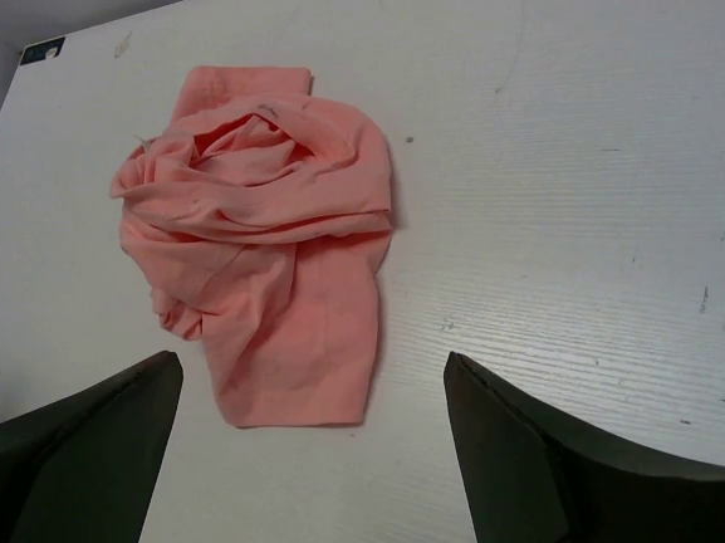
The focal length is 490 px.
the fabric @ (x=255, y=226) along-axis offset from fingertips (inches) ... 6.9
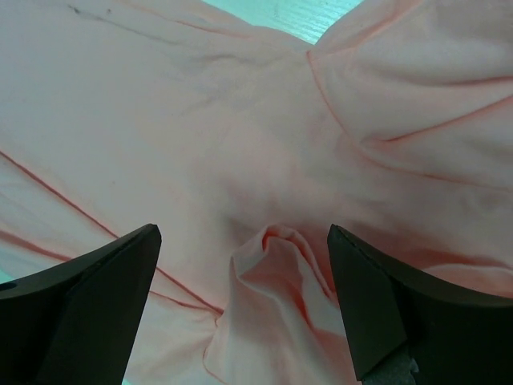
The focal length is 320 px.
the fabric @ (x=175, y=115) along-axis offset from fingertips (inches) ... 3.6
